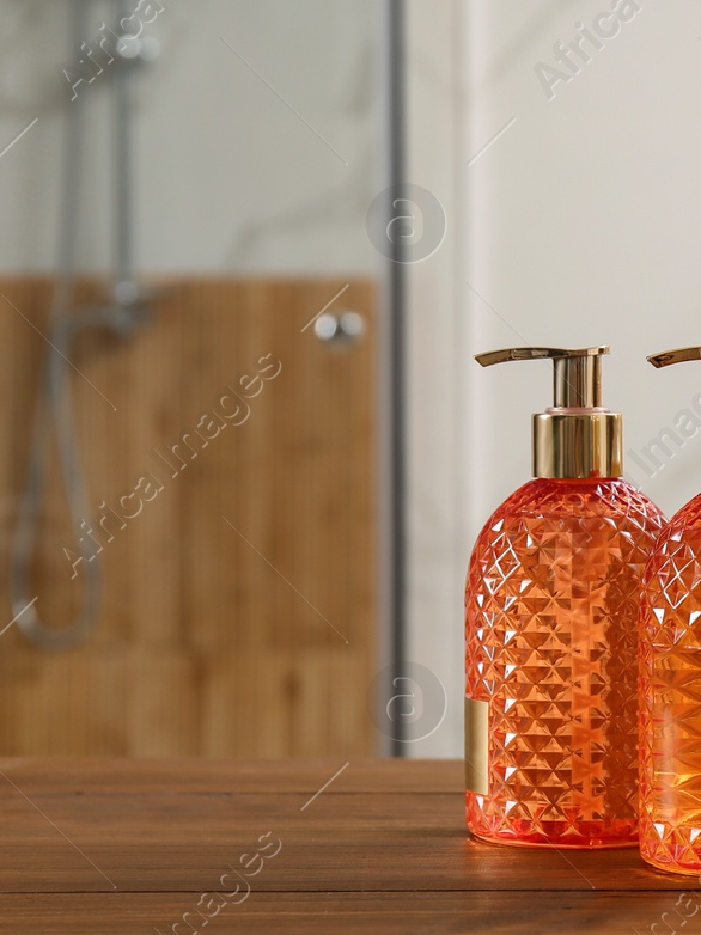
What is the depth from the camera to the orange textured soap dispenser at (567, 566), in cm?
150.5
